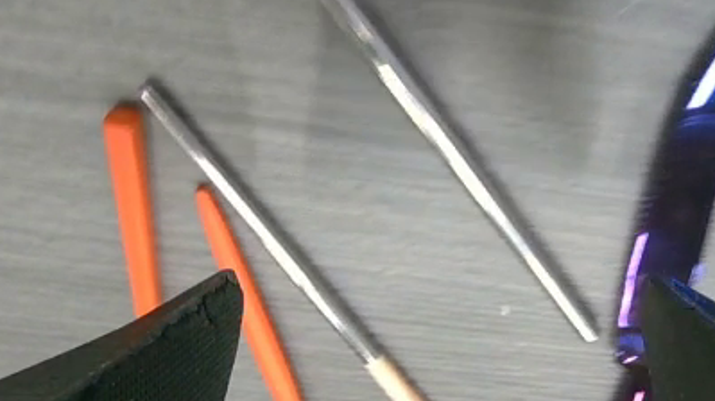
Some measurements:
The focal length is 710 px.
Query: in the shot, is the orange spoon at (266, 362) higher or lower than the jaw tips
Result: In the shot, the orange spoon at (266, 362) appears lower than the jaw tips.
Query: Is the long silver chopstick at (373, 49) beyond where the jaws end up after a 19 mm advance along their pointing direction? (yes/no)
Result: Yes.
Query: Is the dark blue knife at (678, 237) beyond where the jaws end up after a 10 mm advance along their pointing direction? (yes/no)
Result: Yes.
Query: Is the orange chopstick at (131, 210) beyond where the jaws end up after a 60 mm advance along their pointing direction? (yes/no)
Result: No.
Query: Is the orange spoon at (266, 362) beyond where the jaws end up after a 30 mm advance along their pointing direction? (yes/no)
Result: No.
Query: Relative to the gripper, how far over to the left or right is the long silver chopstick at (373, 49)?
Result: I'd say 15 mm to the left.
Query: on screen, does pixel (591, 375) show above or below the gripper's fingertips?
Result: Pixel (591, 375) appears below the gripper's fingertips in the image.
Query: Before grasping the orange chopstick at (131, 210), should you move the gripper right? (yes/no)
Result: No.
